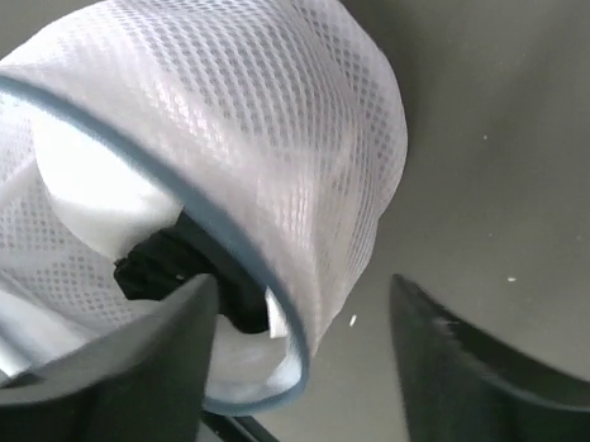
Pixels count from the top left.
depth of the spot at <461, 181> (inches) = 8.8
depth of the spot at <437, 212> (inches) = 9.2
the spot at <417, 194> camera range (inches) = 9.3
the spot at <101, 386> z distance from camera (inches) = 2.8
